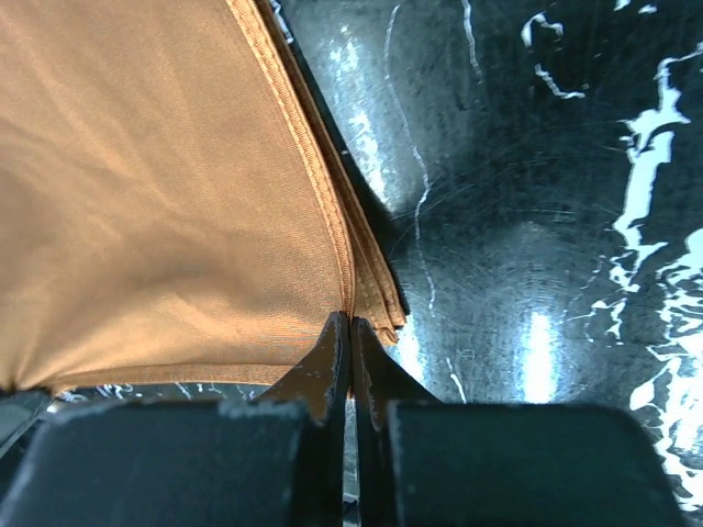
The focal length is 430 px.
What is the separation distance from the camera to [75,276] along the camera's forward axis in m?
0.212

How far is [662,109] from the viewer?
4.00 inches

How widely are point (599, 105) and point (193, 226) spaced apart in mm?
144

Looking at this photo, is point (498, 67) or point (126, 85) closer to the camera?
point (498, 67)

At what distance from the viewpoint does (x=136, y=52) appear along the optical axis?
0.456 ft

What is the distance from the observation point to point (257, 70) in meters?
0.129

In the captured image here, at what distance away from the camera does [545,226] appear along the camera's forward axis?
0.129 metres

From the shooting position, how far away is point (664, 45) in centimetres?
9.5

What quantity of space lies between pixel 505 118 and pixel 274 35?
7.0 centimetres

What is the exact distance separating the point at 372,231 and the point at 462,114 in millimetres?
51

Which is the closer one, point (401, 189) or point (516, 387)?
point (401, 189)

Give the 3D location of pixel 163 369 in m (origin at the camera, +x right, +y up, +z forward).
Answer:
(-0.100, -0.052, 0.221)

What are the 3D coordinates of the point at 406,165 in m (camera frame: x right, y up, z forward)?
(0.016, 0.032, 0.134)

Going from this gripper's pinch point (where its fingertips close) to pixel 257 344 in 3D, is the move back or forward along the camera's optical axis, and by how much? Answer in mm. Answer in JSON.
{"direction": "forward", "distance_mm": 40}

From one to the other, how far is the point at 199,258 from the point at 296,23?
0.100m

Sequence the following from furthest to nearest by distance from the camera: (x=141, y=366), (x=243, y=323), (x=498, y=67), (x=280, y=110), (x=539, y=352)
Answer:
(x=141, y=366)
(x=243, y=323)
(x=539, y=352)
(x=280, y=110)
(x=498, y=67)

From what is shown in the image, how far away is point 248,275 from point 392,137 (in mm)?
80

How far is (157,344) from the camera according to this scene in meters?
0.210

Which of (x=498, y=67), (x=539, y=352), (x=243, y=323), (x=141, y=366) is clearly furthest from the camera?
(x=141, y=366)

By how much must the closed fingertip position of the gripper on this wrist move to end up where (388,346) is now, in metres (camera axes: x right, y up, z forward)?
(0.016, -0.014, 0.037)

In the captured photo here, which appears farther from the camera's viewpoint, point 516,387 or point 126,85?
point 516,387

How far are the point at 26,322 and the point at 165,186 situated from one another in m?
0.139

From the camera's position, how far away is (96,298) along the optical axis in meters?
0.211

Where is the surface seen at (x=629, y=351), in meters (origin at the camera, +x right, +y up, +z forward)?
(0.093, -0.028, 0.145)

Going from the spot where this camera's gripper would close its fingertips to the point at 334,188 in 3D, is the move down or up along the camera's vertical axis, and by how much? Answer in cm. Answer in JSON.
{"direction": "up", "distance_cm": 4.6}

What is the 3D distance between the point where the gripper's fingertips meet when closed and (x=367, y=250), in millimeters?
27

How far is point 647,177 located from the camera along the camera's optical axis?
111mm
